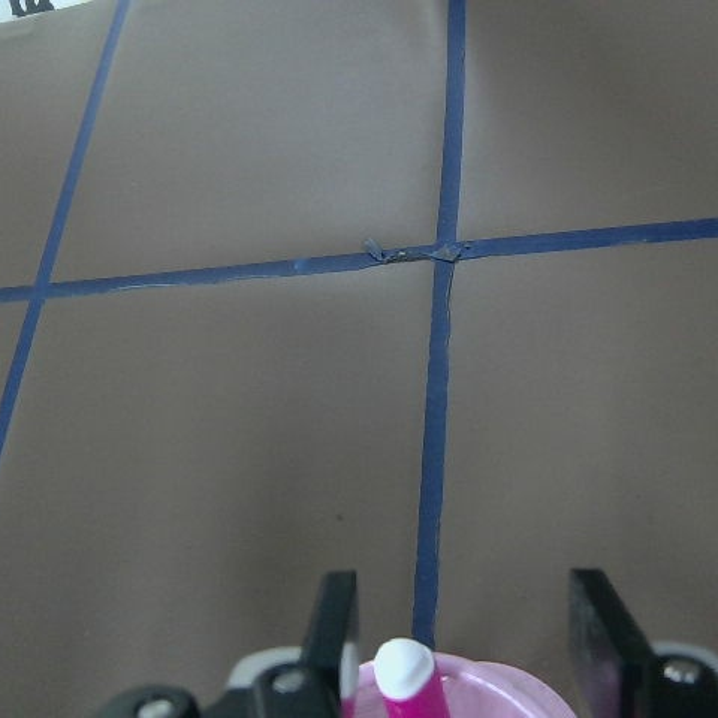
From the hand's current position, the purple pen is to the left.
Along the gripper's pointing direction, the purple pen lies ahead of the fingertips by 16 millimetres.
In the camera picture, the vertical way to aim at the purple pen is down.
